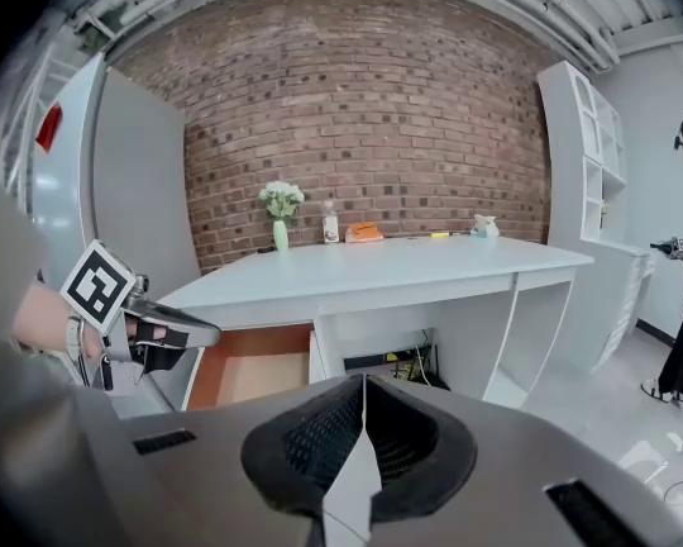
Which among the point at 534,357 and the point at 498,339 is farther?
the point at 534,357

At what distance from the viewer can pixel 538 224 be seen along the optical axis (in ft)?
2.845

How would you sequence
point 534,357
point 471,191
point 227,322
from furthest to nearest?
point 471,191
point 534,357
point 227,322

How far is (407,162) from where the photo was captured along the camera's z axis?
809 mm

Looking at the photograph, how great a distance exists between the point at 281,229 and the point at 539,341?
1174 millimetres

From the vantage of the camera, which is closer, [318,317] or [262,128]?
[318,317]

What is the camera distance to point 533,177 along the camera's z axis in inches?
31.04

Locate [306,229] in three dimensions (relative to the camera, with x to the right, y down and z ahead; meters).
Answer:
(-0.165, -0.205, 0.895)

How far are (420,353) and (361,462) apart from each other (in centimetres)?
66.6

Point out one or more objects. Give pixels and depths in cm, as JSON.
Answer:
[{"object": "drawer", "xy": [252, 358], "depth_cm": 47.9}]

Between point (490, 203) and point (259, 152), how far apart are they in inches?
47.54

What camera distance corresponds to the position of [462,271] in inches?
12.34

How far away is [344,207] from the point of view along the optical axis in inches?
34.16

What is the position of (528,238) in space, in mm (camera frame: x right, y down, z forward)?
(1193, -250, 895)

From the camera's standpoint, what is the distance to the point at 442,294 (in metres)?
0.384

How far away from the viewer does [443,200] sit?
0.854 meters

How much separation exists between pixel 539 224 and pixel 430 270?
1295 millimetres

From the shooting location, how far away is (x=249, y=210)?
0.867 m
